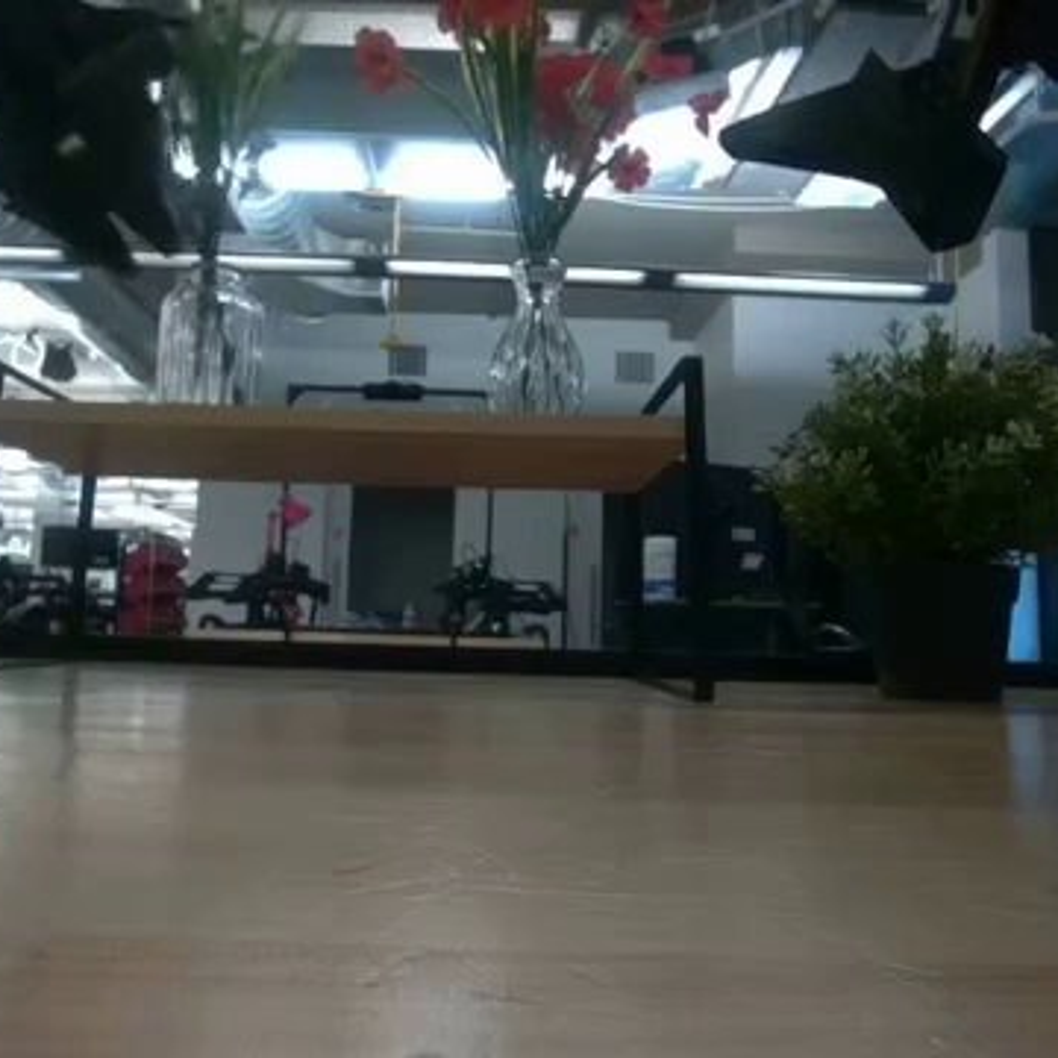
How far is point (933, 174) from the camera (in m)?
0.31
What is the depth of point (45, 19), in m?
0.49
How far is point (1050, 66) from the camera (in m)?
0.29
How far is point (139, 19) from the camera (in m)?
0.53
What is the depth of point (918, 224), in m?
0.35
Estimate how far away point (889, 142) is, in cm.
30.9
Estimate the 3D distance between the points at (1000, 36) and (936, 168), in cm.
4.0
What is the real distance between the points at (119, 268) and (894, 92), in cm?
42.9
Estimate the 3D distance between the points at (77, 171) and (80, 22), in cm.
8.3
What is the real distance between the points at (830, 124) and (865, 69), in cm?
3.6
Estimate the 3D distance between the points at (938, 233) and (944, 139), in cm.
3.6
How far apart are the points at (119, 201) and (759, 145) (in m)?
0.34
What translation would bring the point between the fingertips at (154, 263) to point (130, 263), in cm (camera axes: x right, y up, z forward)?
-1.9, 0.4, 1.5
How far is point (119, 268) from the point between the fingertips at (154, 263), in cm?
2.6
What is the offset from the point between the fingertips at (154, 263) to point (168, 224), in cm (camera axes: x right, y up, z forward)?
1.7, 1.4, -2.7
